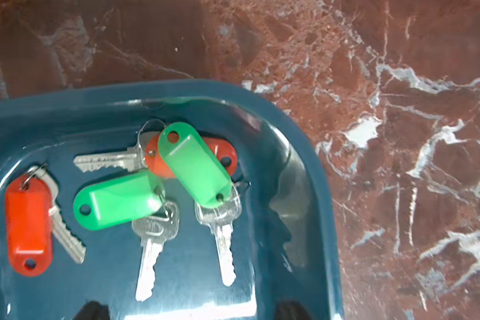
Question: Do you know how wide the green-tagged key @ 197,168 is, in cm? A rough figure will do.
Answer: 2 centimetres wide.

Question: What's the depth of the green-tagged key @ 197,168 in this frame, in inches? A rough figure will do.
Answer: Around 7 inches.

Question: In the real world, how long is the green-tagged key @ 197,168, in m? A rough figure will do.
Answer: About 0.05 metres, I think.

